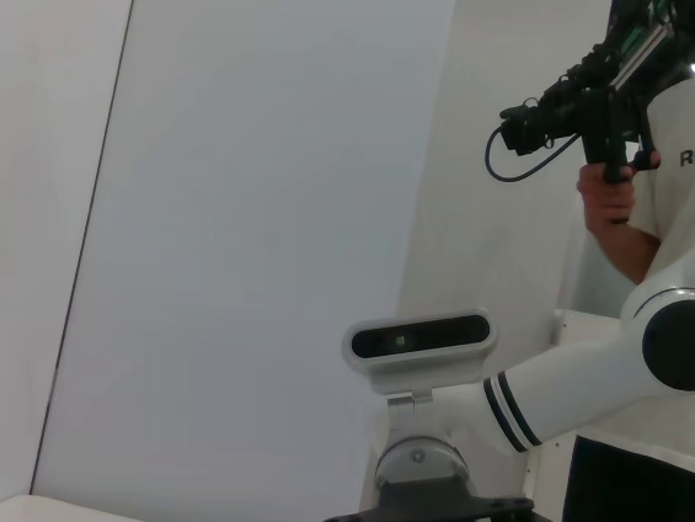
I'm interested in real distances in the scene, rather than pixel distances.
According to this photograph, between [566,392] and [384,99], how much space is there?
0.514m

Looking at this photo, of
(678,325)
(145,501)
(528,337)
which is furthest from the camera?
(528,337)

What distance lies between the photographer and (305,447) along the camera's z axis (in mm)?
889

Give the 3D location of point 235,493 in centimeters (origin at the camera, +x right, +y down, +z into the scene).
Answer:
(-13.2, 27.3, 88.1)

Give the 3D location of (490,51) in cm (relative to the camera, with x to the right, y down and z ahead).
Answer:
(35.2, -52.0, 187.7)

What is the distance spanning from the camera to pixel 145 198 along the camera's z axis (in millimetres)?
918

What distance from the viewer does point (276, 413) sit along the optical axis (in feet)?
2.924

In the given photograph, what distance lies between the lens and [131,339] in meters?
0.898

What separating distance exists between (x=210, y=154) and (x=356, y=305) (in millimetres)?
260

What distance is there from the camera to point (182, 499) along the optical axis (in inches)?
34.57

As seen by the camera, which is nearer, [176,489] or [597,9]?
[176,489]

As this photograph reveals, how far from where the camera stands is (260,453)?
0.886 m

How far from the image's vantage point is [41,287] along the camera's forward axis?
2.720ft

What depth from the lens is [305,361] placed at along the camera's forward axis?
2.948 ft

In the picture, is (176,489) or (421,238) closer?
(176,489)

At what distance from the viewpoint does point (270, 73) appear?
0.936 m

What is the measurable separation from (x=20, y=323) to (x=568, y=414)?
0.573 m

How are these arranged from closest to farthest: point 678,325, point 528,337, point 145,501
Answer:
1. point 678,325
2. point 145,501
3. point 528,337

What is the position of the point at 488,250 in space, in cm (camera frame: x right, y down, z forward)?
(33.9, -2.5, 180.8)

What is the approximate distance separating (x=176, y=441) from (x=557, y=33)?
4.757 ft

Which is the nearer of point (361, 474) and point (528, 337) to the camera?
point (361, 474)

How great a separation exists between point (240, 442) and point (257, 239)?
9.61 inches

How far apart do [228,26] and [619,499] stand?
82.1 cm
